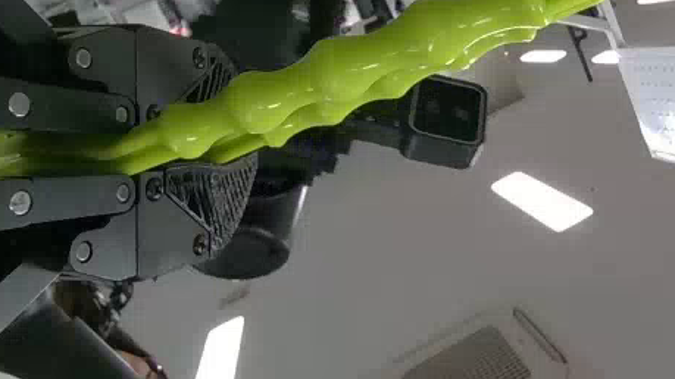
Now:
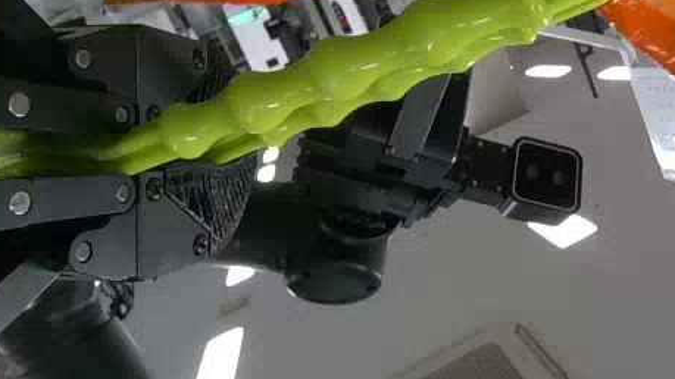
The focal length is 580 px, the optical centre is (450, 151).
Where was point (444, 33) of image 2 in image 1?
moved
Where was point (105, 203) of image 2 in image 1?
on the gripper
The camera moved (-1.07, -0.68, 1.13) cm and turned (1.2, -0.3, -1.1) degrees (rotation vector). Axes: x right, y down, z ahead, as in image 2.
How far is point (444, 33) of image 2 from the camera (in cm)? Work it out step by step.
Same point in image 1: it moved, so can't triangulate
Depth: about 12.2 cm
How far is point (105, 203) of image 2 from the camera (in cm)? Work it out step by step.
Same point in image 1: it moves with the camera, so can't triangulate
Depth: about 13.7 cm
